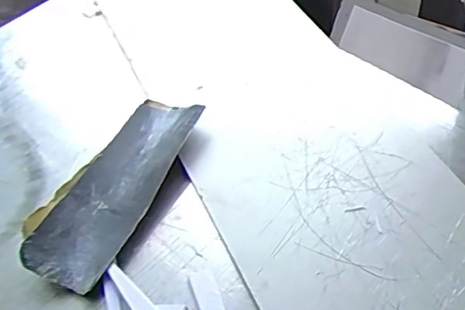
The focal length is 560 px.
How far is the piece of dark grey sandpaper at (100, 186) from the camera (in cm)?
34.6
